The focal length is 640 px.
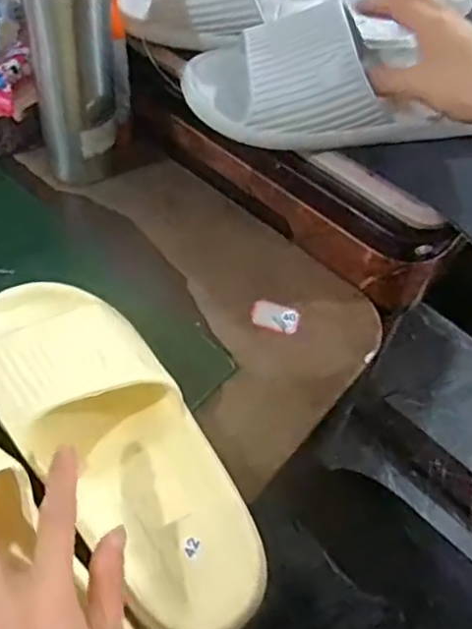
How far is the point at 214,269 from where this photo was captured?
20.71 inches

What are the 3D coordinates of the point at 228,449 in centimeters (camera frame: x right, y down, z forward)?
(-0.5, 9.0, 44.3)

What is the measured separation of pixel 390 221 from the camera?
467 mm

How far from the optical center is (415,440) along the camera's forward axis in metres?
1.227

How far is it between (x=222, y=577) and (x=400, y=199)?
0.278 meters

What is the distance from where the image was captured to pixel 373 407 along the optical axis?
125.2 cm

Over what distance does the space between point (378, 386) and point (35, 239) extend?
880mm

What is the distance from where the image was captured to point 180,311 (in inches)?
19.80

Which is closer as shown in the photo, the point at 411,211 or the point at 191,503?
the point at 191,503

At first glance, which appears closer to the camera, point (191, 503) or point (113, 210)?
point (191, 503)

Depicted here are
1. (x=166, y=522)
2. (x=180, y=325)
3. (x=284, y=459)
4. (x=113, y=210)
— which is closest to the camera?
(x=166, y=522)

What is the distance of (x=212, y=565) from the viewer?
38.7 centimetres

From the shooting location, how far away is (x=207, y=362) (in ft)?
1.569

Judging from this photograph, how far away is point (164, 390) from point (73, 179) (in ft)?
0.777

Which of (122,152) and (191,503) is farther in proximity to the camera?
(122,152)

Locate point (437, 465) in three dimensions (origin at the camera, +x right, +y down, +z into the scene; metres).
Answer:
(0.367, 0.272, 1.200)

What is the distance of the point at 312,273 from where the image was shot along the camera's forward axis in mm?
539

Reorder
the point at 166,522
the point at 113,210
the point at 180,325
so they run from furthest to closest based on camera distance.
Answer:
1. the point at 113,210
2. the point at 180,325
3. the point at 166,522

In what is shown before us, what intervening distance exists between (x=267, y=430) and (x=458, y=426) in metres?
0.884

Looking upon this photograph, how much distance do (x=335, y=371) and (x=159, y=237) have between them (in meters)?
0.183

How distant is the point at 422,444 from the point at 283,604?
778mm

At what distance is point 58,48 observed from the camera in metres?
0.463

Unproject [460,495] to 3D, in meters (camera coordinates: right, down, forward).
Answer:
(0.403, 0.322, 1.183)
